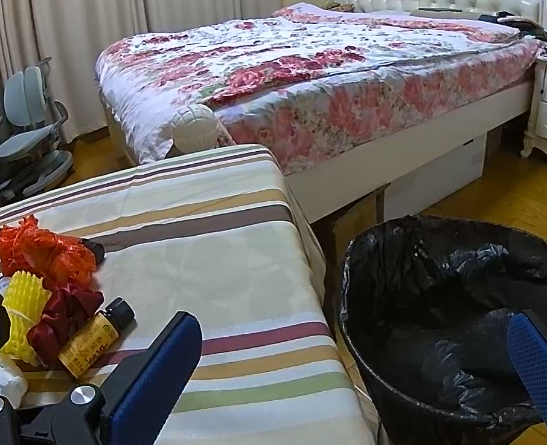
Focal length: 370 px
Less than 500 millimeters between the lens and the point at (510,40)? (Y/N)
N.
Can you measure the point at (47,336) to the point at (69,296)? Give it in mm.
About 33 millimeters, straight-line.
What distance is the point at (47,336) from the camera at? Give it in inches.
Around 8.1 inches.
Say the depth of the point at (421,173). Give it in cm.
Roughly 123.7 centimeters.
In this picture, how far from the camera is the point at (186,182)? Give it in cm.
The camera is 43.6 centimeters from the point at (186,182).
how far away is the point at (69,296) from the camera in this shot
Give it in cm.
It's roughly 22.7 centimeters from the lens.
